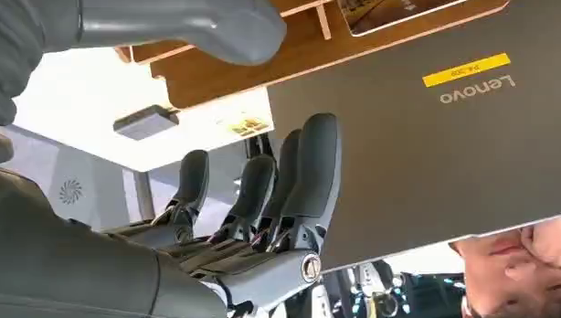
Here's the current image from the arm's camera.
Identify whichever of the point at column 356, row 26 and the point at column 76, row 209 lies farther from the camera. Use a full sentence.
Checking the point at column 356, row 26 against the point at column 76, row 209, the farther from the camera turns out to be the point at column 76, row 209.
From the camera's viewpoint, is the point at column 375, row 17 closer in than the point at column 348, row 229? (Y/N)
Y
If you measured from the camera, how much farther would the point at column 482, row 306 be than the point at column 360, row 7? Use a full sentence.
Measured from the camera, the point at column 482, row 306 sits behind the point at column 360, row 7 by 0.445m.
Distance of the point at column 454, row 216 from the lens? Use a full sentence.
The estimated depth of the point at column 454, row 216 from the camera is 0.285m.
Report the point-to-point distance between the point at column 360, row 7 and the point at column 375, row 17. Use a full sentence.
Between the point at column 360, row 7 and the point at column 375, row 17, the distance is 0.012m.
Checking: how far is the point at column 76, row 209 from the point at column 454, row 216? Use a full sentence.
The estimated distance from the point at column 454, row 216 to the point at column 76, row 209 is 1.411m.
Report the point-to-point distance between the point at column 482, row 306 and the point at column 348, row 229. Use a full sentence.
The segment joining the point at column 482, row 306 and the point at column 348, row 229 has a length of 0.459m.
